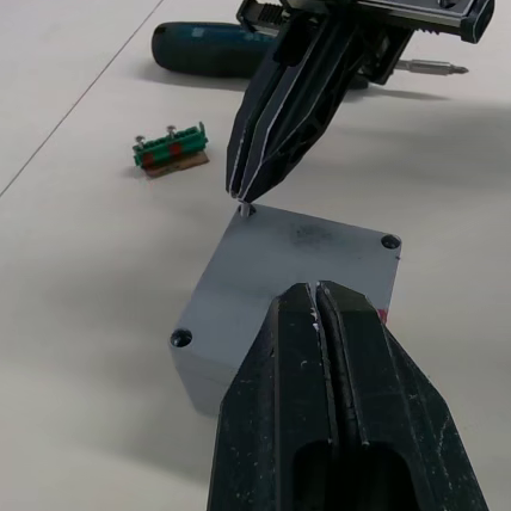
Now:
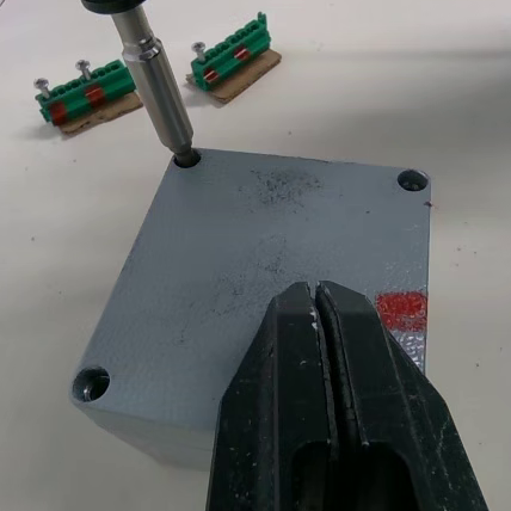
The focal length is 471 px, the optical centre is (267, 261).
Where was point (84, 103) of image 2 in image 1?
[167, 155]
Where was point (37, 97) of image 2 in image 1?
[134, 147]
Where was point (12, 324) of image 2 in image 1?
[98, 312]
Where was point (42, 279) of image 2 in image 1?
[122, 283]
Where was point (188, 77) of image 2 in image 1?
hidden
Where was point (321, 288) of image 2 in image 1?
on the gripper
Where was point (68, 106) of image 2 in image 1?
[155, 156]
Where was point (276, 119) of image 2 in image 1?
[310, 186]
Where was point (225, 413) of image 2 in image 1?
on the gripper
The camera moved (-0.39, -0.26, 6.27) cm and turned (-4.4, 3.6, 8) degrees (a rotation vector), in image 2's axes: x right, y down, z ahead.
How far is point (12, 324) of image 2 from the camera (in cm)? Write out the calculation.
Match in image 1: (98, 312)
Lens distortion: small
Without the rotation = (98, 312) rotated by (4.4, -3.6, -8) degrees = (72, 302)
Parallax in x = 72 - 12 = 60 px
Pixels from centre = 72 - 267 = -195 px
Depth = (focal length * move right - pixels from centre * move ahead) / parallax = (471 * (-0.39) - (-195) * 6.27) / 60 = (-183.69 - (-1222.65)) / 60 = 1038.96 / 60 = 17.3 cm
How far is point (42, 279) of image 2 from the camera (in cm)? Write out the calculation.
Match in image 1: (122, 283)
Lens distortion: small
Without the rotation = (122, 283) rotated by (4.4, -3.6, -8) degrees = (91, 269)
Parallax in x = 91 - 42 = 49 px
Pixels from centre = 91 - 267 = -176 px
Depth = (focal length * move right - pixels from centre * move ahead) / parallax = (471 * (-0.39) - (-176) * 6.27) / 49 = (-183.69 - (-1103.52)) / 49 = 919.83 / 49 = 18.8 cm
